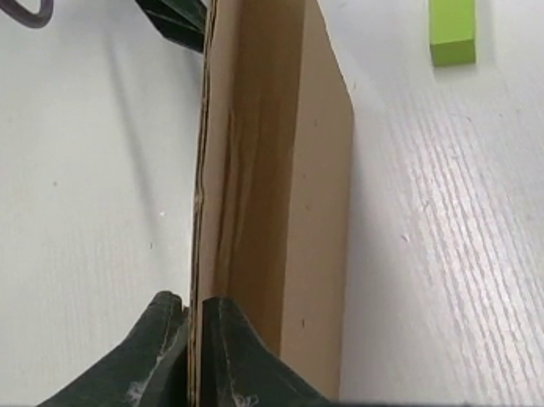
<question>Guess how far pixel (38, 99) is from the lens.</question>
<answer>49.2 cm</answer>
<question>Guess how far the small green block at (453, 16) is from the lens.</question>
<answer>37.4 cm</answer>
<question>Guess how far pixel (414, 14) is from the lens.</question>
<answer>41.0 cm</answer>
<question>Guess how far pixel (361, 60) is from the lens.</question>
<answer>41.1 cm</answer>
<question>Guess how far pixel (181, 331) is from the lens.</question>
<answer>11.2 cm</answer>
